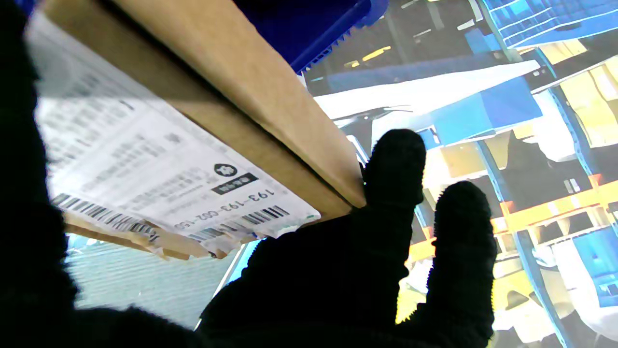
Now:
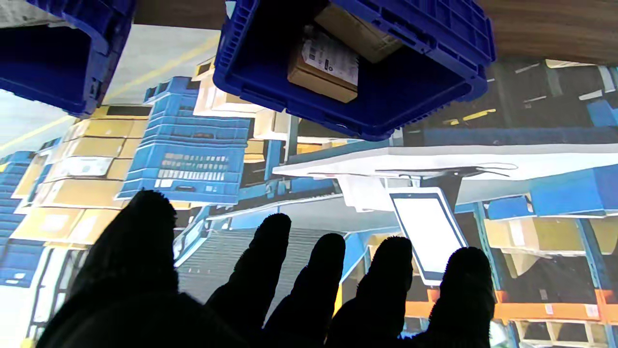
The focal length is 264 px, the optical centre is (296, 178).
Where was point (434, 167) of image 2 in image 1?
[344, 114]
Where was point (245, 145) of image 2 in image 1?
hidden
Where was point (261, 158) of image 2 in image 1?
hidden
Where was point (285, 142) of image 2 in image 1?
hidden
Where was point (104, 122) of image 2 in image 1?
out of view
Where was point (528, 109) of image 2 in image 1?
[418, 44]
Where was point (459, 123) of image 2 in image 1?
[359, 64]
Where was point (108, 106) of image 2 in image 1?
out of view
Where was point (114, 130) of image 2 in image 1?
out of view
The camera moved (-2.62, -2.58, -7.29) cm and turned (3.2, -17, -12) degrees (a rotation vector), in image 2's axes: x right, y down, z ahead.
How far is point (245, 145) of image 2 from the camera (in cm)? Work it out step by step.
Same point in image 1: hidden, so can't triangulate
Estimated depth: about 42.8 cm
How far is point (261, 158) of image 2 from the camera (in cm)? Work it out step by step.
Same point in image 1: hidden, so can't triangulate
Estimated depth: about 41.8 cm
